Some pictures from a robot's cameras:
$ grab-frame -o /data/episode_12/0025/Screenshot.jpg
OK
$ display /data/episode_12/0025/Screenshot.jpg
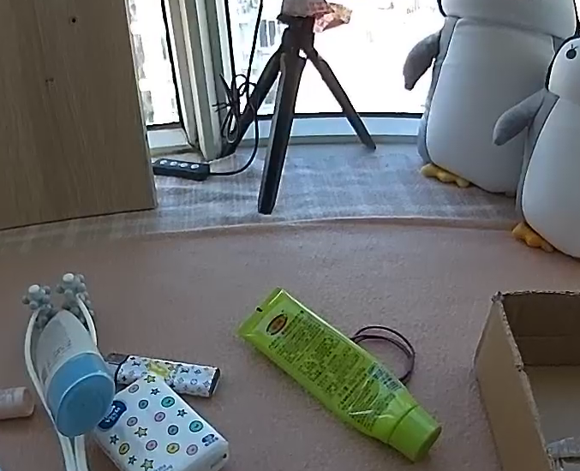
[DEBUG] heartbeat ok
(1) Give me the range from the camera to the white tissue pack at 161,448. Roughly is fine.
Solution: The camera is 0.26 m from the white tissue pack at 161,448.
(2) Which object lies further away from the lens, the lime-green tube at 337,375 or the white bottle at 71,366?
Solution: The lime-green tube lies farther out.
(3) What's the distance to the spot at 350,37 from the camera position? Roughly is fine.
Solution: Around 0.62 m.
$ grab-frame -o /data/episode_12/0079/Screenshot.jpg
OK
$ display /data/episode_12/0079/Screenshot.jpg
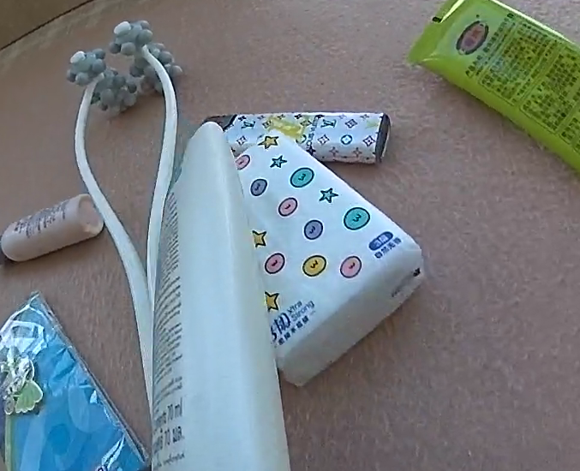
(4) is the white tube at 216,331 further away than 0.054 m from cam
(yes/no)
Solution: Yes
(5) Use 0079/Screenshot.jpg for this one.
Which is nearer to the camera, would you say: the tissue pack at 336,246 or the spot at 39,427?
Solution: the tissue pack at 336,246
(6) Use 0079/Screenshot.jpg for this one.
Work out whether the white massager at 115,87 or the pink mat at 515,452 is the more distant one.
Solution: That's the white massager.
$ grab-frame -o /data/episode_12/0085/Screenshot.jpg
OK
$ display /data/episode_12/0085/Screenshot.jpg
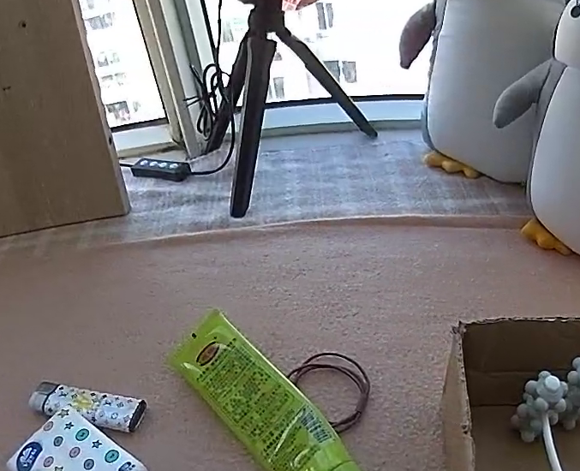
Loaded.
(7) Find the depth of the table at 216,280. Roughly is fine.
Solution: 0.39 m, roughly.
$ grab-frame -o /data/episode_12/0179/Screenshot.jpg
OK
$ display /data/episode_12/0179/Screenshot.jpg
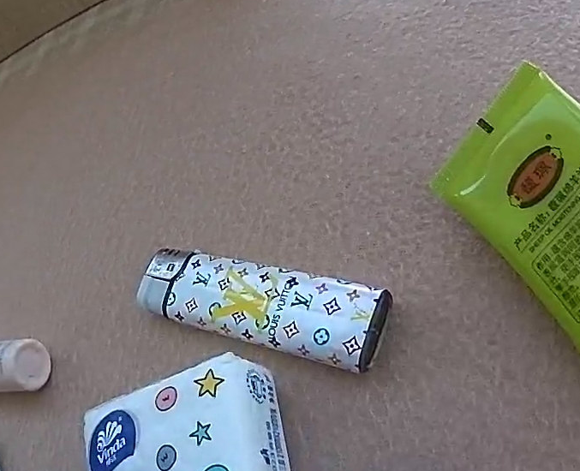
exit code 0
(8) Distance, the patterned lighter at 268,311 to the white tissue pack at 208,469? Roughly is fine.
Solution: My estimate is 0.05 m.
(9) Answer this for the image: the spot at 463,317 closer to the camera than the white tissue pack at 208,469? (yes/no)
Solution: No
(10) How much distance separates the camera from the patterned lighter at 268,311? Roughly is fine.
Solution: Approximately 0.14 m.
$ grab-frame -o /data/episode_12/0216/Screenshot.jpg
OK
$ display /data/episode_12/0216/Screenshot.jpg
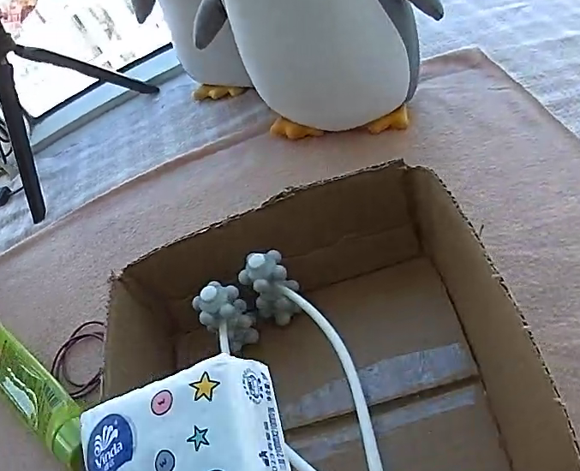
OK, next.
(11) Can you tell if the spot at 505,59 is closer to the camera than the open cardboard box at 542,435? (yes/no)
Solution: No
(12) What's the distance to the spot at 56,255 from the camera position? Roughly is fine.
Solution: Its depth is about 0.42 m.
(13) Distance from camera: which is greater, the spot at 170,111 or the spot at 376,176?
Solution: The spot at 170,111 is the farther one.
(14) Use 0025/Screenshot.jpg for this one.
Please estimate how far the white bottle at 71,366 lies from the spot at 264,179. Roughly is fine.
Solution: That's roughly 0.30 m.
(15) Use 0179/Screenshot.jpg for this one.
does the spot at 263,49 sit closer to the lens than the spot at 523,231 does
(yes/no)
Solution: No
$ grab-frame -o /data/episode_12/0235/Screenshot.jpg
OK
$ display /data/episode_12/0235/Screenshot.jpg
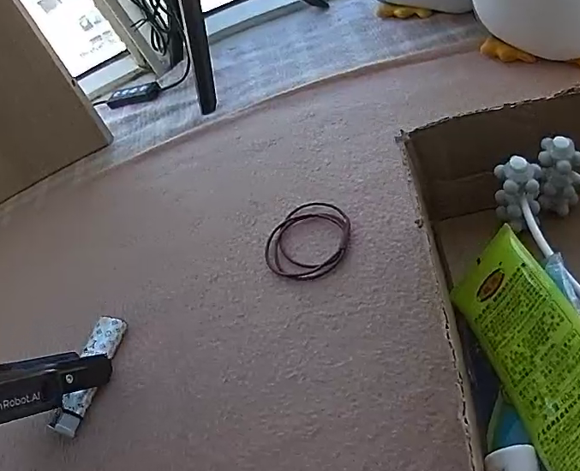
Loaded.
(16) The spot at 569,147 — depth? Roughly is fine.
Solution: 0.23 m from the camera.
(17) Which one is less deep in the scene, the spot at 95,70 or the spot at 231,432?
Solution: The spot at 231,432.
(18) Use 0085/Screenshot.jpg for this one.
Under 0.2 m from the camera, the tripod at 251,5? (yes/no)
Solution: No
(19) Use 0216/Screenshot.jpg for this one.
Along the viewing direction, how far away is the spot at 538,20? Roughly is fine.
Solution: Approximately 0.45 m.
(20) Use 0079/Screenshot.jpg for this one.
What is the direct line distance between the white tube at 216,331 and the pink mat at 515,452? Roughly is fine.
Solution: Around 0.09 m, point to point.
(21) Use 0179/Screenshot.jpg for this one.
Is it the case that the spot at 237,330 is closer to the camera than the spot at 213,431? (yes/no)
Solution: No
